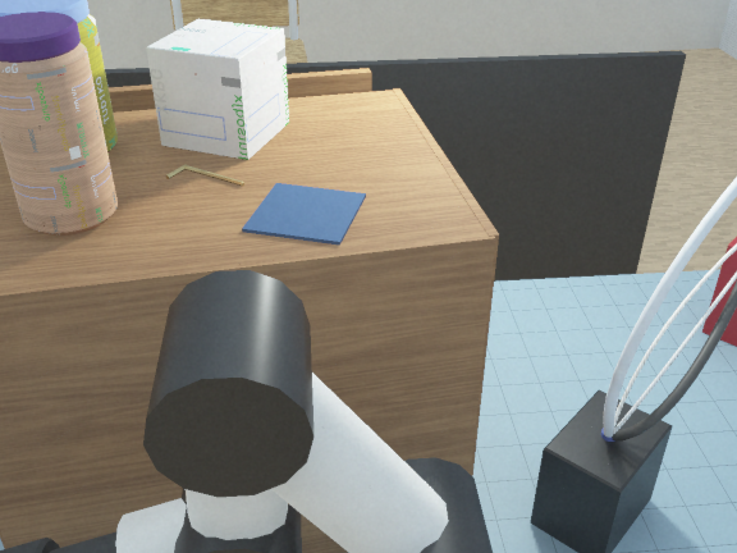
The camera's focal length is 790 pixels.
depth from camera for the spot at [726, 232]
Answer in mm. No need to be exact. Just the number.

2553

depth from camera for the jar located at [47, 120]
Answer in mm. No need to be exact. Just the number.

524

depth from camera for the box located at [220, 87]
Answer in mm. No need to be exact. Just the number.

650

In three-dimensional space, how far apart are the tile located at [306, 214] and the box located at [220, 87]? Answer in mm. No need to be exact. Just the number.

141

